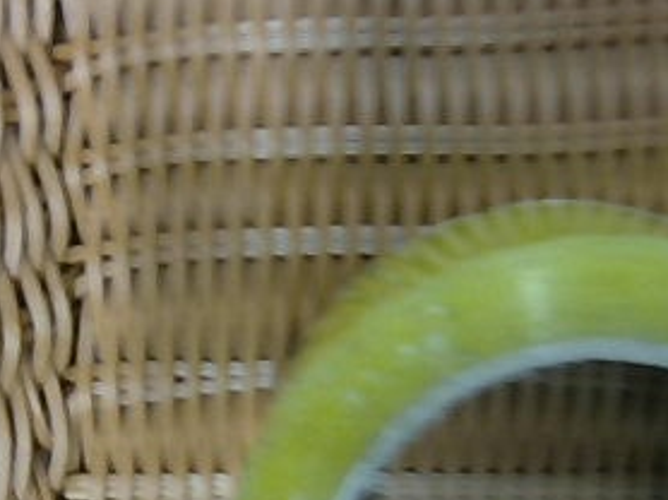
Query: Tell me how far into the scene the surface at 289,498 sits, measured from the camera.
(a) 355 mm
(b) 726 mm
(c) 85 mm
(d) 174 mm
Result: d
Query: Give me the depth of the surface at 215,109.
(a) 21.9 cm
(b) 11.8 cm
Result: a
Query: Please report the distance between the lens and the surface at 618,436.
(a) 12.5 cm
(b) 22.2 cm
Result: b
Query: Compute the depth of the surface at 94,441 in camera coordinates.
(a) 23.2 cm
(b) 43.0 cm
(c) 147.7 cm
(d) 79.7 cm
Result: a
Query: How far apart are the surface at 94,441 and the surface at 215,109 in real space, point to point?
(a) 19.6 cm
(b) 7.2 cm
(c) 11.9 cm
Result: b
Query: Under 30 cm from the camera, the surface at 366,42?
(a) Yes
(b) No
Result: a
